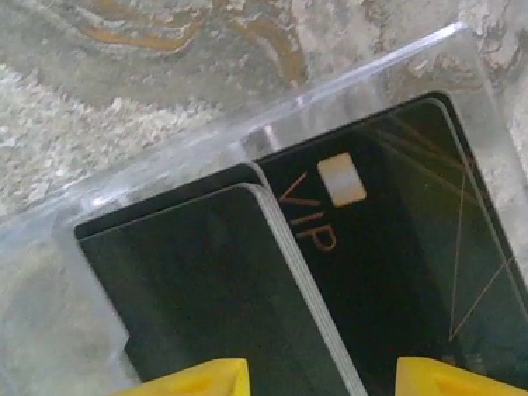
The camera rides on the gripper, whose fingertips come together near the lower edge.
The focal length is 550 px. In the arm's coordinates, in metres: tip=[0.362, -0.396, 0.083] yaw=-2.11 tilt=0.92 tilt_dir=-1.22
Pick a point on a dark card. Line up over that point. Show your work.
Dark card: at (197, 278)
Spot straight below the gripper: (265, 377)
Offset right in the image ≈ -0.014 m
Offset up in the image ≈ 0.019 m
Image right, in the arm's axes = (cos(yaw), sin(yaw)) = (cos(-2.11), sin(-2.11)) = (-0.513, -0.858)
Image up, in the arm's axes = (-sin(yaw), cos(yaw)) = (0.858, -0.513)
Move = offset right × image right + offset up × image up = -0.014 × (-0.513, -0.858) + 0.019 × (0.858, -0.513) = (0.023, 0.002) m
Goal = tip + move = (0.362, -0.396) + (0.023, 0.002) = (0.385, -0.394) m
Distance to move = √(0.023² + 0.002²) = 0.023 m
Lined up to begin with (within 0.02 m)? 0.023 ≥ 0.02, so no
